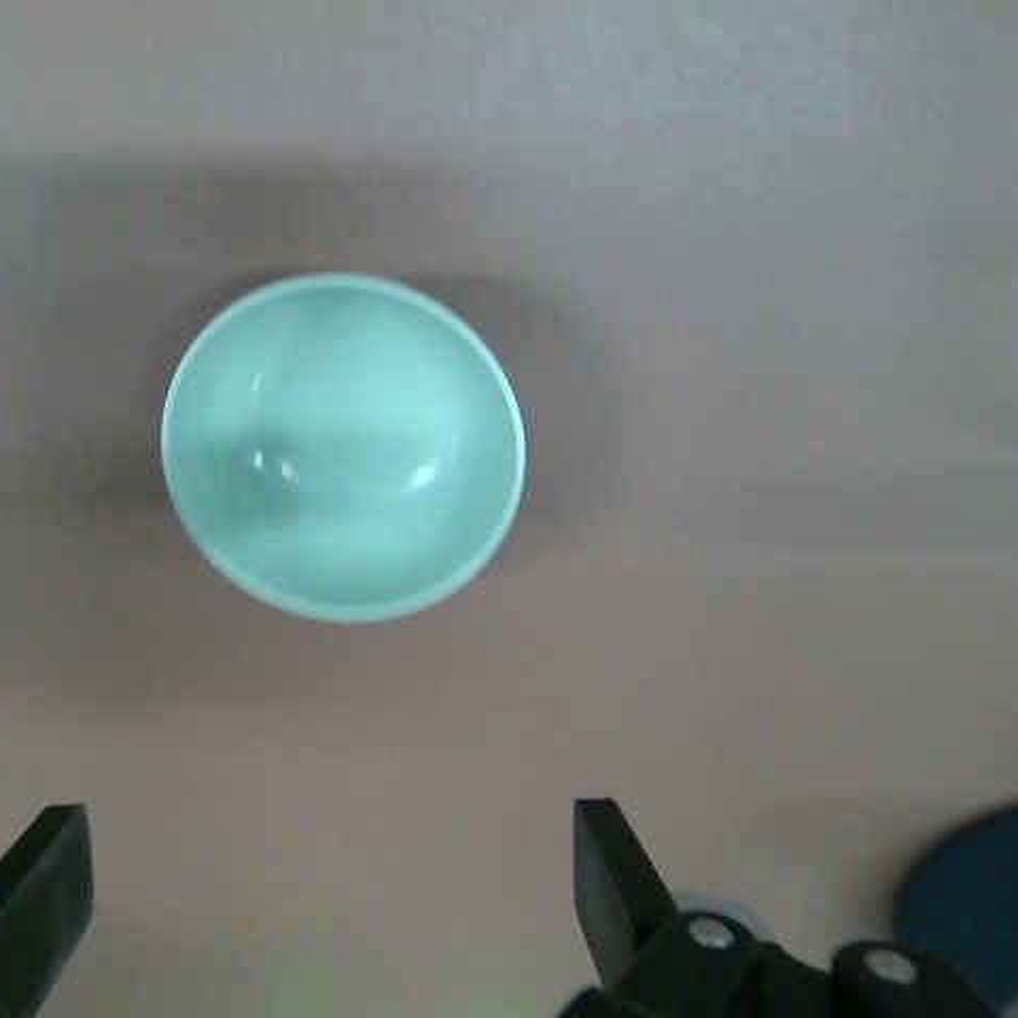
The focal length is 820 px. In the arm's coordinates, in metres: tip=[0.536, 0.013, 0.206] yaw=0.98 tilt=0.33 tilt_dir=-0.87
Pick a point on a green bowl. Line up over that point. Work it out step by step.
Green bowl: pixel (344, 440)
Spot straight below the gripper: (402, 453)
Gap right in the image ≈ -0.025 m
Gap up in the image ≈ 0.005 m
Image right, in the arm's axes = (cos(yaw), sin(yaw)) = (cos(0.98), sin(0.98)) = (0.557, 0.830)
Image up, in the arm's axes = (-sin(yaw), cos(yaw)) = (-0.830, 0.557)
Move = gap right × image right + gap up × image up = -0.025 × (0.557, 0.830) + 0.005 × (-0.830, 0.557) = (-0.018, -0.018) m
Target = tip + move = (0.536, 0.013) + (-0.018, -0.018) = (0.518, -0.005) m
Distance to move = √((-0.018)² + (-0.018)²) = 0.025 m
Lined up already (within 0.02 m)? 0.025 ≥ 0.02, so no
